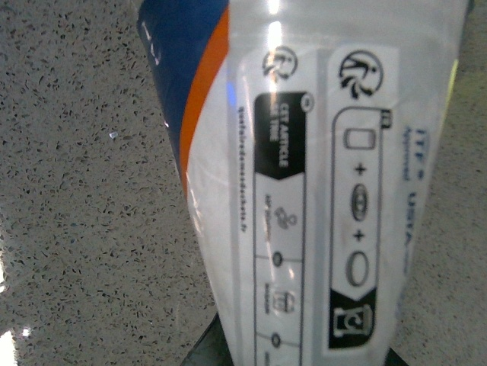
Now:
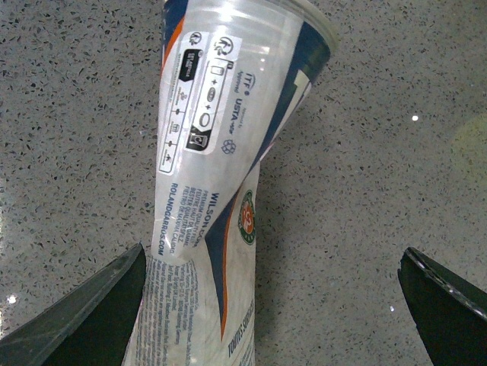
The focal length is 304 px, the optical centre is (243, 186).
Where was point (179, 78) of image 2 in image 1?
moved
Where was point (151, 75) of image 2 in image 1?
[114, 75]
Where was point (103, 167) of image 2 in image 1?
[76, 174]
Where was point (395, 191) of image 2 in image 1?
hidden
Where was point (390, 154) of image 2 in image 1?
hidden
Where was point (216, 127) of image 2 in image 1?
moved
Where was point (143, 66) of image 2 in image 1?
[104, 67]
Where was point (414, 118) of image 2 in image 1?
hidden
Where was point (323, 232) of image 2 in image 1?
hidden
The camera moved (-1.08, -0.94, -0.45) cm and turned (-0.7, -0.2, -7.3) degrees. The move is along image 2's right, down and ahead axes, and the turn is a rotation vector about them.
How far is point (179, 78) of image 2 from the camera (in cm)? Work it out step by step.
Match in image 1: it moved, so can't triangulate
Estimated depth ≈ 8.6 cm
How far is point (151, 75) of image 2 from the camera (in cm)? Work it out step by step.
Match in image 1: (114, 75)
Lens distortion: small
Without the rotation = (114, 75) rotated by (0.7, 0.2, 7.3) degrees = (130, 55)
Disparity in x = 130 - 151 = -21 px
Pixels from centre = 130 - 243 = -113 px
Depth = (focal length · move right - pixels from centre · move ahead) / disparity = (304 · (-1.08) - (-113) · (-0.45)) / (-21) = (-328.32 - 50.85) / (-21) = -379.17 / (-21) = 18.1 cm
